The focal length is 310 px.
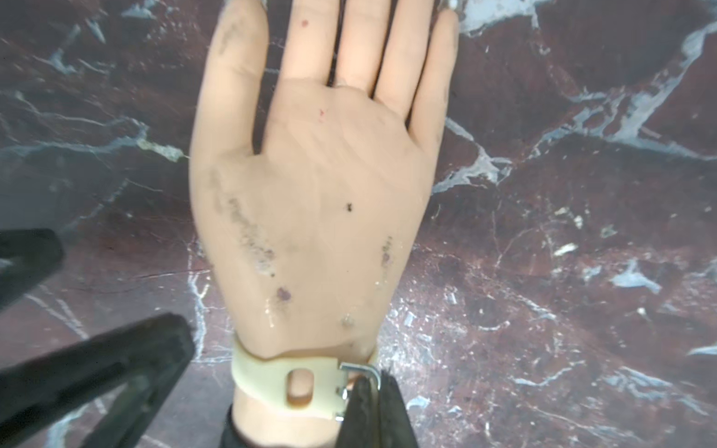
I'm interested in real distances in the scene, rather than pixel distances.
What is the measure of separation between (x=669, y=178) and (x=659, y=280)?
0.047m

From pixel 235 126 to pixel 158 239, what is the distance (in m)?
0.081

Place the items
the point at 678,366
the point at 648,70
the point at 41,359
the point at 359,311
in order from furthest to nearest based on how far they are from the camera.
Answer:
the point at 678,366, the point at 648,70, the point at 359,311, the point at 41,359

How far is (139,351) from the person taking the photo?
82 millimetres

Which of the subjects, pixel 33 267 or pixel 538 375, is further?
pixel 538 375

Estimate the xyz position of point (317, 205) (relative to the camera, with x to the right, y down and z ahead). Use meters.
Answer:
(-0.014, -0.006, 0.108)

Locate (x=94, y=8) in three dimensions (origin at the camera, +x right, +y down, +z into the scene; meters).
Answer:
(-0.115, -0.088, 0.138)

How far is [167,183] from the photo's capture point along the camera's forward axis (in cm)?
15.0

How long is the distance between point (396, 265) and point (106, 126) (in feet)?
0.472

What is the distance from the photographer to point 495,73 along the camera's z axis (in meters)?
0.137

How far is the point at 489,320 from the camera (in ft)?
0.512

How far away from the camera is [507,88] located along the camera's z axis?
13.8 centimetres

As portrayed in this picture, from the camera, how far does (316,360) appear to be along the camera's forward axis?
0.352 ft

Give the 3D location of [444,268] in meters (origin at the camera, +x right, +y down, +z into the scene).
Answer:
(0.043, 0.020, 0.152)

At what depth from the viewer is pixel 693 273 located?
0.149 m

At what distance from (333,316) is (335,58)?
0.304 feet

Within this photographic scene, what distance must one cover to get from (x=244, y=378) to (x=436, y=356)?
0.312 feet

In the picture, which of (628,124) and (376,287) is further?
(628,124)

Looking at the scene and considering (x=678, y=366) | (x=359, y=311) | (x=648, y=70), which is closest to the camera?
(x=359, y=311)

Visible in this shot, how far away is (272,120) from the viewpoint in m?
0.112

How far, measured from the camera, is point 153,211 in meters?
0.152

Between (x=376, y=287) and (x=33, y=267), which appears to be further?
(x=33, y=267)

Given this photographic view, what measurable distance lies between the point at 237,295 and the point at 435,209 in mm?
92
